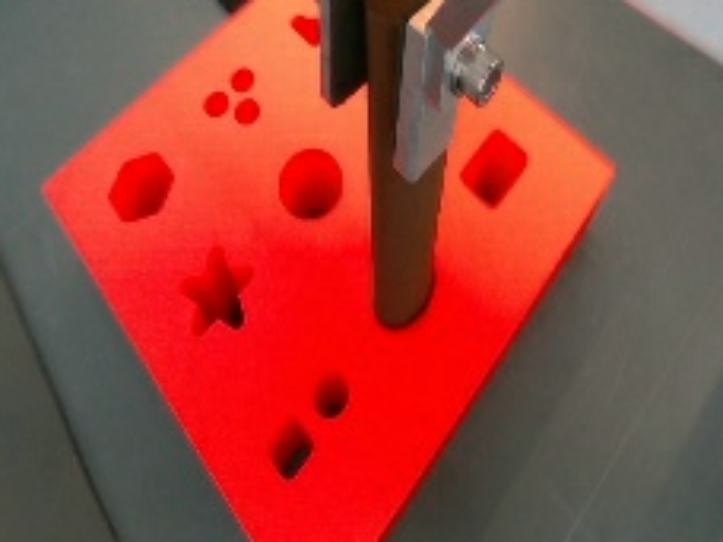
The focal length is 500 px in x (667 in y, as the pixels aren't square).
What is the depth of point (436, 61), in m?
0.110
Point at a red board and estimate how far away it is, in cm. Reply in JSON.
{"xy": [223, 220], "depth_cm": 26.6}
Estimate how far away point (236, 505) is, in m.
0.209
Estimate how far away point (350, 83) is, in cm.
14.7
